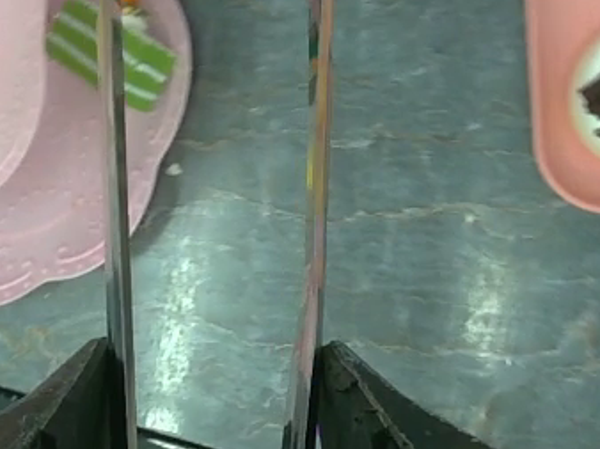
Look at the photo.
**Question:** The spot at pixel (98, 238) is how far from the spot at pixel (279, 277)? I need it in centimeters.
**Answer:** 10.2 centimetres

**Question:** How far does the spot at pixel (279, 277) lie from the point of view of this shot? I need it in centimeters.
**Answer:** 37.5 centimetres

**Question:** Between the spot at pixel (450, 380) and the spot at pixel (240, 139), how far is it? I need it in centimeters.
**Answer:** 16.7 centimetres

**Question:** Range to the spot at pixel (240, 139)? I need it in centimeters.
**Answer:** 37.8 centimetres

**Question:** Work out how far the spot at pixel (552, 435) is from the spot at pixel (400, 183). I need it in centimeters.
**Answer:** 14.5 centimetres

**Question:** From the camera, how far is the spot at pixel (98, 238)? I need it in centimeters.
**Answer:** 37.6 centimetres

